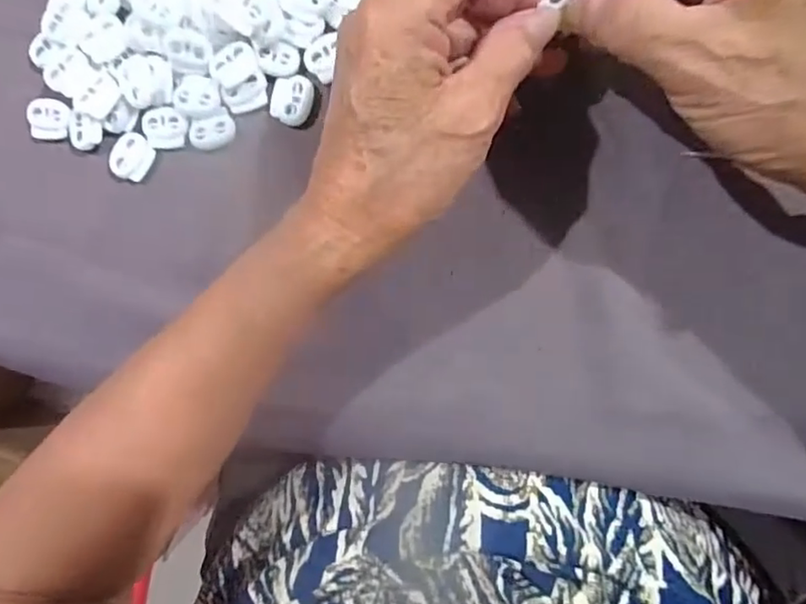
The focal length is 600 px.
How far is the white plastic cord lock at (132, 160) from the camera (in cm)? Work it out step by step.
Endpoints: (134, 132), (134, 183)
Physical size ≈ 2.5 cm
Size in the image = 183 - 132 = 51 px
Distance = focal length × physical size / size in the image = 600 × 2.5 / 51 = 29.4 cm
